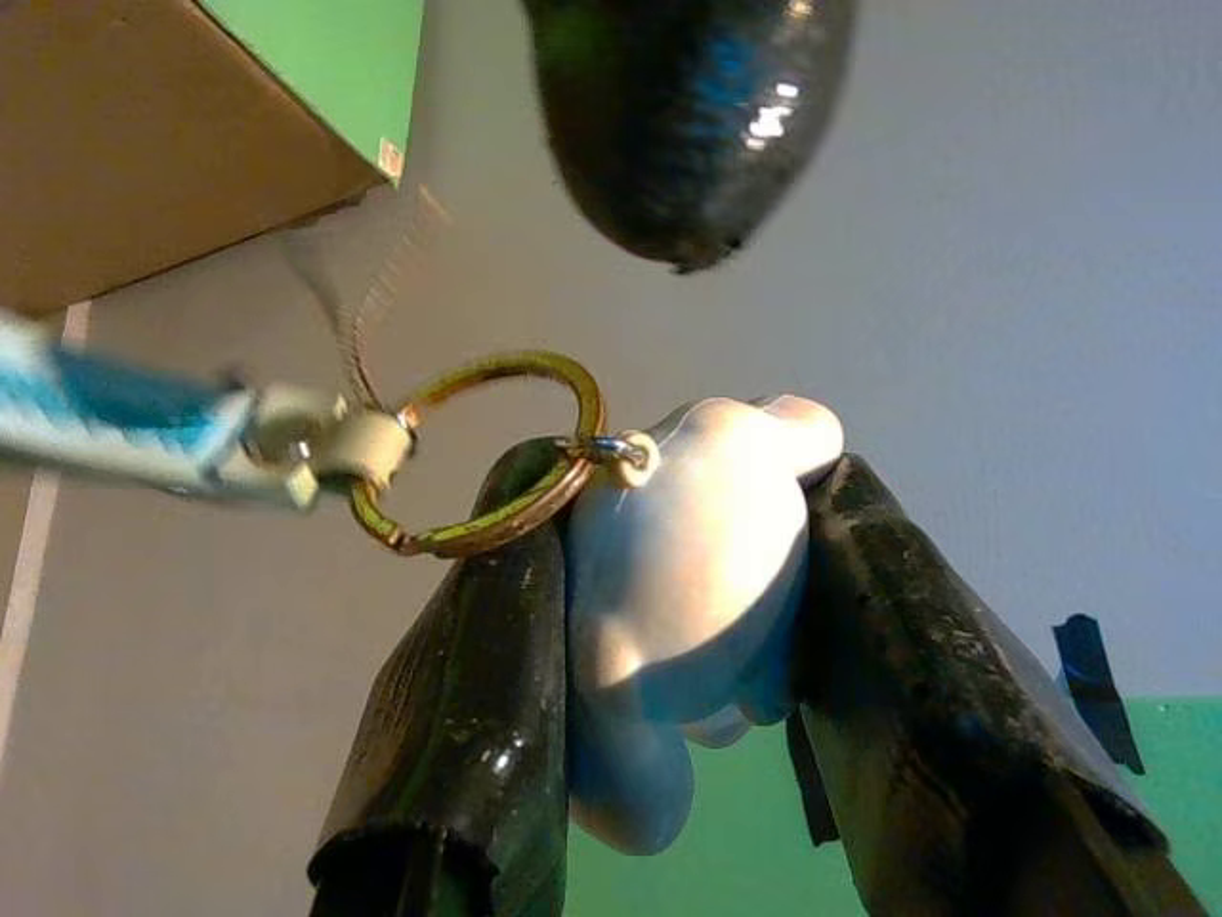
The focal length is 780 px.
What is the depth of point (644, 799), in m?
0.074
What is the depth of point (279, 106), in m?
0.540
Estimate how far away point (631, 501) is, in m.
0.075
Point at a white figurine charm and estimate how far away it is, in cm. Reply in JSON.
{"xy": [684, 562], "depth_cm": 7.2}
